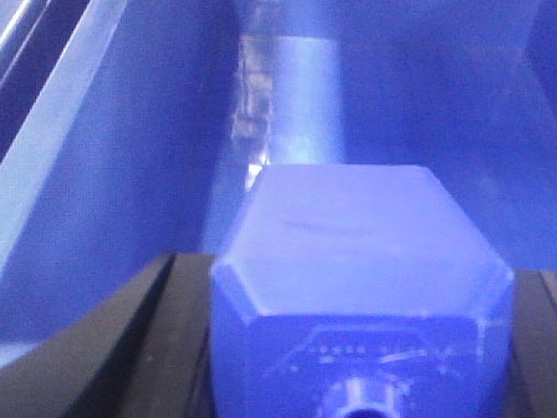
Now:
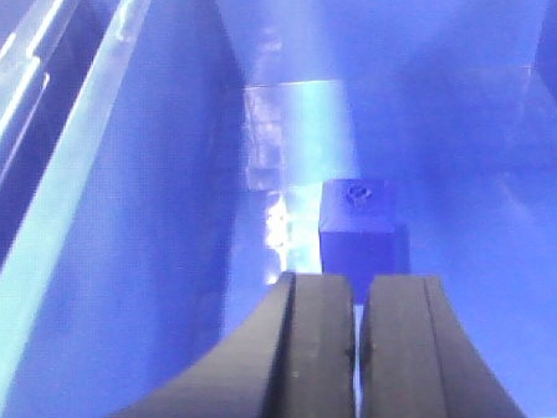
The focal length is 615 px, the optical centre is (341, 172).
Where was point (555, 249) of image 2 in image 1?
[522, 223]
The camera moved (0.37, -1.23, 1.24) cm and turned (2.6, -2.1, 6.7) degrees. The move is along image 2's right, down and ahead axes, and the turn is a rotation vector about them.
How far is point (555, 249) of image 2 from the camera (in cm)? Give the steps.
Same point in image 1: (522, 223)
Lens distortion: small
With the camera's turn undone = (522, 223) rotated by (-2.6, 2.1, -6.7) degrees = (554, 229)
Shift in y = 229 - 249 = -20 px
Pixels from centre = 229 - 172 = 57 px
Depth = (focal length × move down - pixels from centre × move ahead) / shift = (615 × (-1.23) - 57 × 1.24) / (-20) = (-756.45 - 70.68) / (-20) = -827.13 / (-20) = 41.4 cm
